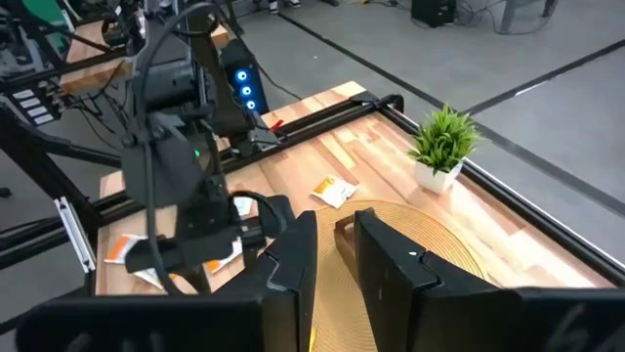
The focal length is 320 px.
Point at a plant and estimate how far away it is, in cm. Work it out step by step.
Location: (445, 140)
Edge pixels: (426, 165), (465, 114)
Apparent size = sqrt((465 - 426)**2 + (165 - 114)**2) = 64 px
Actual size ~ 11.0 cm
Depth = focal length * actual size / apparent size = 320 * 11.0 / 64 = 55.0 cm
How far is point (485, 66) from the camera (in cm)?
258.5
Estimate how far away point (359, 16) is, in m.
3.893
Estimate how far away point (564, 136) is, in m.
1.887
